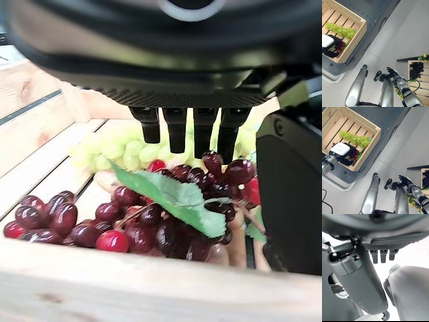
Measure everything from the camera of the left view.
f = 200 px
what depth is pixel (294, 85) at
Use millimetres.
56
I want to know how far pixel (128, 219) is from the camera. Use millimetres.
155
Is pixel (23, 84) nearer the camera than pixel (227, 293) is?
No
